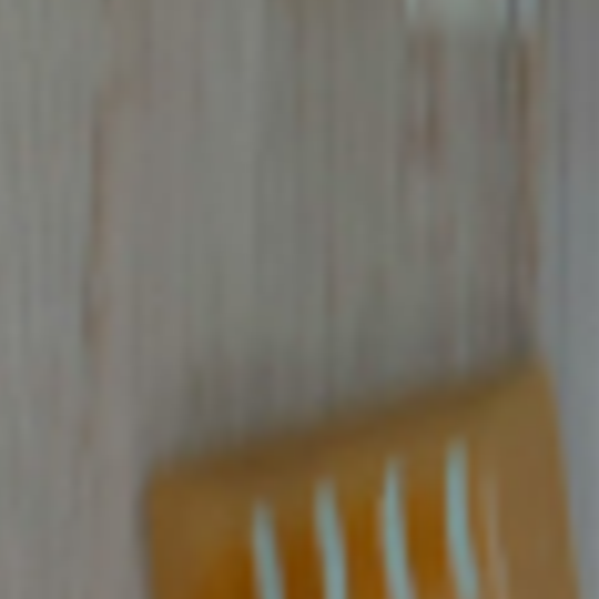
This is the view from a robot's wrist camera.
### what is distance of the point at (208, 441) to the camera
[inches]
About 11.5 inches from the camera.

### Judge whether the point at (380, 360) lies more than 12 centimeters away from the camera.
yes

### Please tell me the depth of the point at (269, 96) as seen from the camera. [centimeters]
Maybe 29.9 centimeters.

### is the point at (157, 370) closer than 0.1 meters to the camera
no

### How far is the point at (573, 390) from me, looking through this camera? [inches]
Somewhere near 11.2 inches.

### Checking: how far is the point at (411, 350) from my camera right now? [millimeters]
About 289 millimeters.

